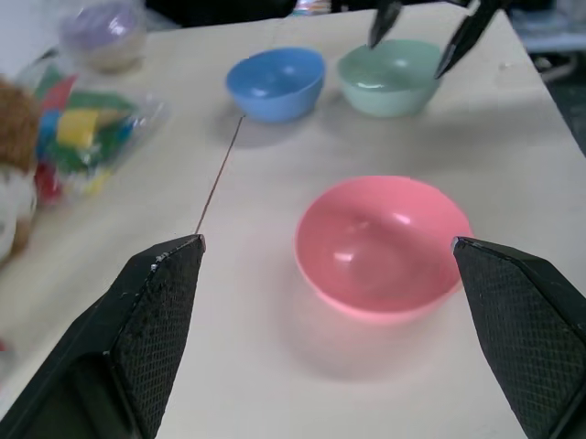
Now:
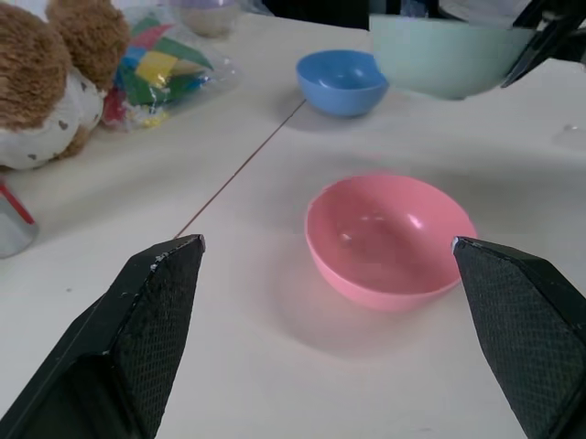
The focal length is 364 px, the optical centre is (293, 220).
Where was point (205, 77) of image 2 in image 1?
[134, 120]
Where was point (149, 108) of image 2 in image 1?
[86, 173]
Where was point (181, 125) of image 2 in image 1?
[126, 181]
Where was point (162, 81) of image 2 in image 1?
[90, 140]
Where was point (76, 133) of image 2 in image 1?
[16, 231]
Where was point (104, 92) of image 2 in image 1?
[32, 172]
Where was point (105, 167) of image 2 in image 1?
[62, 254]
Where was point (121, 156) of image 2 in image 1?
[74, 236]
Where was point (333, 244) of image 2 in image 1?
[329, 265]
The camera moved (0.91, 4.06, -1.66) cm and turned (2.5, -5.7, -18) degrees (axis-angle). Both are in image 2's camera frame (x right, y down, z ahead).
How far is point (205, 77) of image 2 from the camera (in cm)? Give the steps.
In image 1: (134, 120)
Lens distortion: small
Without the rotation = (134, 120) rotated by (-2.5, 5.7, 18) degrees = (211, 103)
Disparity in y = 103 − 77 = 26 px
Pixels from centre = 103 − 220 = -117 px
Depth = (focal length × move down − pixels from centre × move ahead) / disparity = (364 × 4.06 − (-117) × (-1.66)) / 26 = (1477.84 − 194.22) / 26 = 1283.62 / 26 = 49.4 cm
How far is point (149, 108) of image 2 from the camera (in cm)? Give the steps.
In image 1: (86, 173)
Lens distortion: small
Without the rotation = (86, 173) rotated by (-2.5, 5.7, 18) degrees = (153, 138)
Disparity in y = 138 − 108 = 30 px
Pixels from centre = 138 − 220 = -82 px
Depth = (focal length × move down − pixels from centre × move ahead) / disparity = (364 × 4.06 − (-82) × (-1.66)) / 30 = (1477.84 − 136.12) / 30 = 1341.72 / 30 = 44.7 cm
